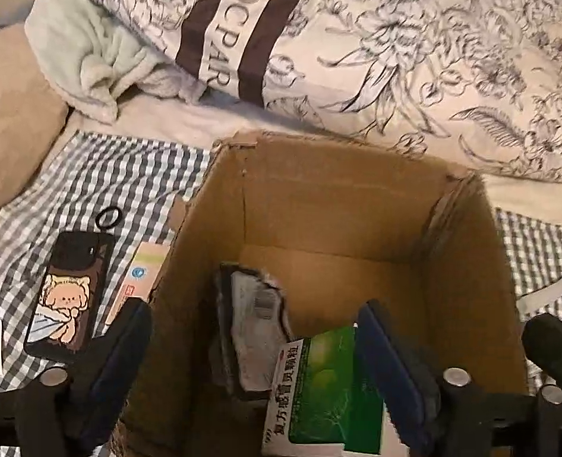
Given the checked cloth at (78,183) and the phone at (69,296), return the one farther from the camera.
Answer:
checked cloth
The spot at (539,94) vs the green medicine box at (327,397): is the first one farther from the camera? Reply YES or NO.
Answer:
YES
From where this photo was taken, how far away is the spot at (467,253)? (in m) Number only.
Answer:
0.28
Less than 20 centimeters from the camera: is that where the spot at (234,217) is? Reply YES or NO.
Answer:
NO
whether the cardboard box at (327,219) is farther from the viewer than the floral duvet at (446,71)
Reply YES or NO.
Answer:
NO
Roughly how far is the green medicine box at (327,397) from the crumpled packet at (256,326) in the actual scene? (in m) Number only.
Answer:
0.10
